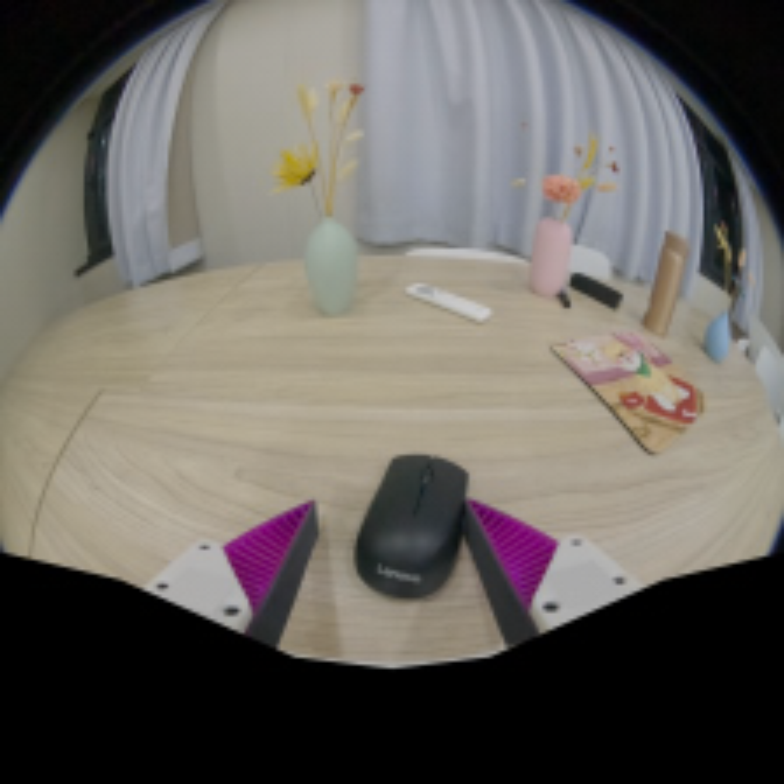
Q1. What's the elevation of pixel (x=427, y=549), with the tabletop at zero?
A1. 3.4 cm

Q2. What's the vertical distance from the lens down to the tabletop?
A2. 19.2 cm

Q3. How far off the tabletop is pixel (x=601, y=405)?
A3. 0.0 cm

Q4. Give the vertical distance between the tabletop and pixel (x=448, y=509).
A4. 3.2 cm

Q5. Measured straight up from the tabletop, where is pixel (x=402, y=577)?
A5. 2.8 cm

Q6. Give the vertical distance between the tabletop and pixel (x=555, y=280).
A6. 4.1 cm

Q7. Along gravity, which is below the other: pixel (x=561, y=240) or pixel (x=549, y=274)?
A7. Pixel (x=549, y=274)

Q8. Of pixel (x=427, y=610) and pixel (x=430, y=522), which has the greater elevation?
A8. Pixel (x=430, y=522)

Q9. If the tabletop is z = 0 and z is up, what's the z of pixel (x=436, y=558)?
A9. 3.2 cm

